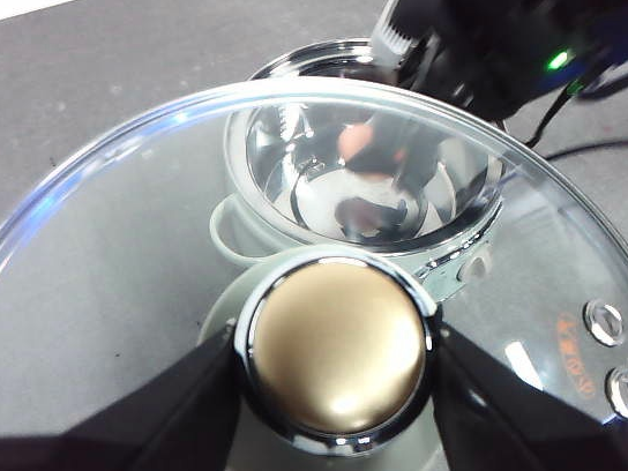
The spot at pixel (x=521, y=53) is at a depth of 0.281 metres.
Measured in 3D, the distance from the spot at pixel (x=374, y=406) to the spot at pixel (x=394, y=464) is 0.026 metres.
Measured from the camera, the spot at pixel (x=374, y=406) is 0.101 metres away.
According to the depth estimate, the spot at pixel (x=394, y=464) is 0.118 metres from the camera.
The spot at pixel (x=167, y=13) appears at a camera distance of 0.745 metres.
